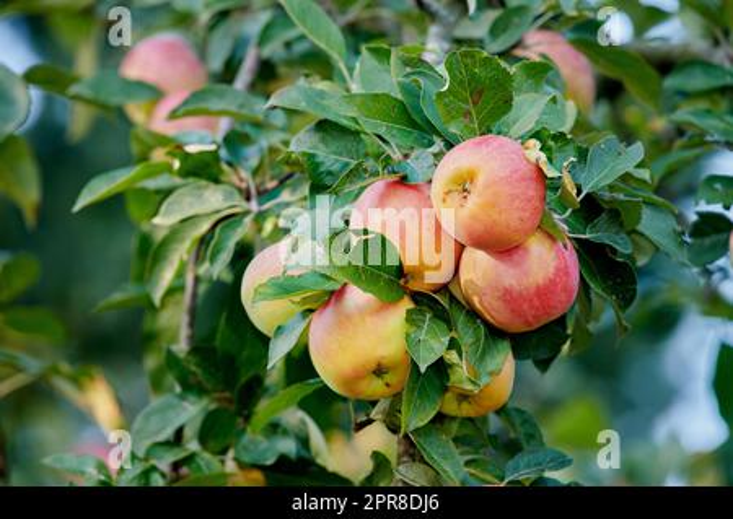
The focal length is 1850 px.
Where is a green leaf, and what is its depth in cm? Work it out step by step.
Position in the image: (176, 251)
Edges: (149, 290), (230, 209)
Size in the image = sqrt((230 - 149)^2 + (290 - 209)^2) = 115 px
Actual size ≈ 8.1 cm
Depth = focal length * actual size / size in the image = 1850 * 8.1 / 115 = 130.3 cm
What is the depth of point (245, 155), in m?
1.323
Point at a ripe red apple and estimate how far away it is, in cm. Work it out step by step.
Position in the image: (360, 344)
Edges: (341, 288), (380, 397)
Size in the image = sqrt((380 - 341)^2 + (397 - 288)^2) = 116 px
Actual size ≈ 6.8 cm
Depth = focal length * actual size / size in the image = 1850 * 6.8 / 116 = 108.4 cm
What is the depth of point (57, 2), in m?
1.739
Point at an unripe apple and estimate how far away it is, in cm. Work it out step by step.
Position in the image: (522, 282)
Edges: (463, 293), (579, 272)
Size in the image = sqrt((579 - 463)^2 + (293 - 272)^2) = 118 px
Actual size ≈ 6.9 cm
Depth = focal length * actual size / size in the image = 1850 * 6.9 / 118 = 108.2 cm
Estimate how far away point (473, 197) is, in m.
1.042
